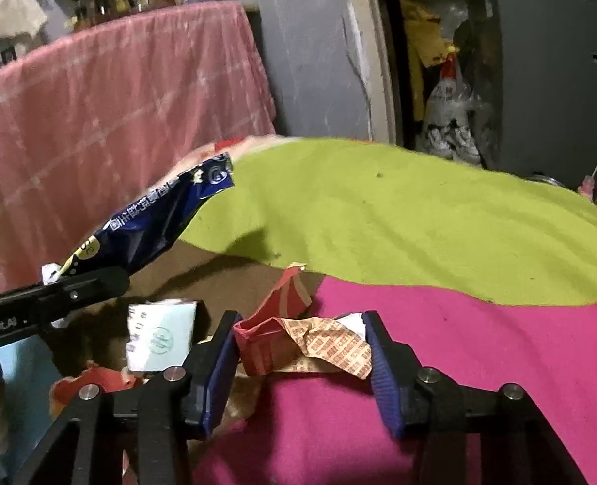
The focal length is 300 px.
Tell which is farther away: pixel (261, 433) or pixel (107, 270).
pixel (107, 270)

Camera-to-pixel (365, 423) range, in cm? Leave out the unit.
9.9

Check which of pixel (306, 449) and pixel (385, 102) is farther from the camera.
pixel (385, 102)

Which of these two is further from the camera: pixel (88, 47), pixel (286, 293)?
pixel (88, 47)

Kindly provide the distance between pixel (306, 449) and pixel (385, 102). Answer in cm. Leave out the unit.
64.7

